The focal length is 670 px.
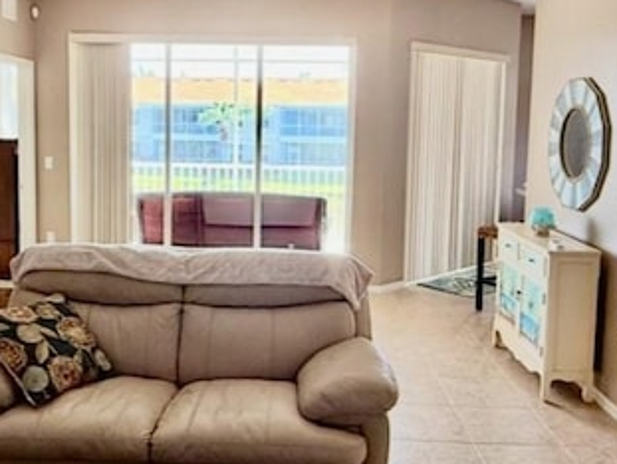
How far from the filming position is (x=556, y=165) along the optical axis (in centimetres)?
448

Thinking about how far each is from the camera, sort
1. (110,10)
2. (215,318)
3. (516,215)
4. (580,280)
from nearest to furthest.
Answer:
1. (215,318)
2. (580,280)
3. (110,10)
4. (516,215)

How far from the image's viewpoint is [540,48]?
15.9 ft

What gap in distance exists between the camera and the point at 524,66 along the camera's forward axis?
874cm

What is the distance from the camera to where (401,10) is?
605 centimetres

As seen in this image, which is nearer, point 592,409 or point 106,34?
point 592,409

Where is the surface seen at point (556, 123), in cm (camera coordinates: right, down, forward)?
(162, -72, 448)

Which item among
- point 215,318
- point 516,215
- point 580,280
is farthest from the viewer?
point 516,215

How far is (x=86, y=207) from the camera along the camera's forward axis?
21.0 feet

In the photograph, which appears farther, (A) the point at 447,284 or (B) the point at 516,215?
(B) the point at 516,215

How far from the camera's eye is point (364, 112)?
6075 millimetres

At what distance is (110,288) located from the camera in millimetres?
2972

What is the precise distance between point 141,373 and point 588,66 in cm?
309

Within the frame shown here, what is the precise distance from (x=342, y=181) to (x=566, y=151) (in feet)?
7.59

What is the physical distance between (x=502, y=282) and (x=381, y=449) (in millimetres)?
2449

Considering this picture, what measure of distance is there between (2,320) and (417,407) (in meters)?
2.26

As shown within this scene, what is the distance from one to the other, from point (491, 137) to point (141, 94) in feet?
11.9

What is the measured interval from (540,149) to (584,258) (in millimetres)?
1262

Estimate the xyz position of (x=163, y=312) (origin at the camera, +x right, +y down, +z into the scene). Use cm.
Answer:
(-64, 35, 296)

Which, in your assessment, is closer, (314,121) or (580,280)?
(580,280)

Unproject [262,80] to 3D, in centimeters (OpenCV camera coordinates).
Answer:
(-43, -141, 612)

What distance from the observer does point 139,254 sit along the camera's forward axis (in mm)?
3024

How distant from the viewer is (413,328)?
5.28 metres
